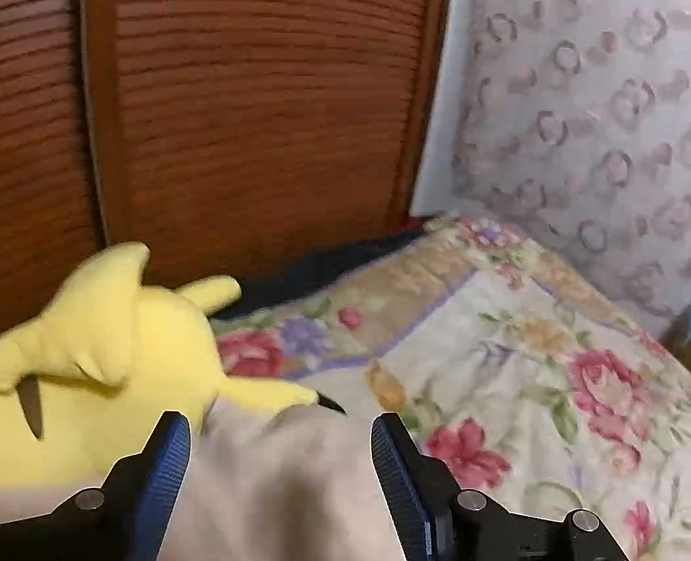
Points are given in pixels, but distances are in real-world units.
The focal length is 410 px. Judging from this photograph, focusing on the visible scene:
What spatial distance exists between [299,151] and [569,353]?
26.80 inches

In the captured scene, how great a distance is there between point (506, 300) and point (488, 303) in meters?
0.063

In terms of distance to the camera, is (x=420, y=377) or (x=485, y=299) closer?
(x=420, y=377)

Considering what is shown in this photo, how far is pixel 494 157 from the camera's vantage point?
1636mm

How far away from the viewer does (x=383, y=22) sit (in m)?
0.702

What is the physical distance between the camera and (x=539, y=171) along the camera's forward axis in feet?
4.967

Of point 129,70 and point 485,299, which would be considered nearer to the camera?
point 129,70

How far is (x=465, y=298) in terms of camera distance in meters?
0.825

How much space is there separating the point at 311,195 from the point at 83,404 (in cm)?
58.7

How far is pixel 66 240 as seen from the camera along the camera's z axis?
51.8 cm

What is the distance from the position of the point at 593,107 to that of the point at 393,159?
0.975 m

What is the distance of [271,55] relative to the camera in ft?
1.919

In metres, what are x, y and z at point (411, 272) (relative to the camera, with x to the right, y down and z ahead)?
(0.135, -0.017, 0.836)

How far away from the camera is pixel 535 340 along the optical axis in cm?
78.8

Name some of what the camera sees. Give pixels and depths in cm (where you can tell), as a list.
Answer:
- patterned wall [647,133]
- floral quilt [548,370]: 72.3 cm
- brown slatted wardrobe door [20,100]: 37.4 cm

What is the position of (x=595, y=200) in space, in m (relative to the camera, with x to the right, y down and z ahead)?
(0.986, -0.327, 1.379)

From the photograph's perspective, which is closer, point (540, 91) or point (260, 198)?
point (260, 198)

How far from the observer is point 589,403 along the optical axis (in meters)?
0.677
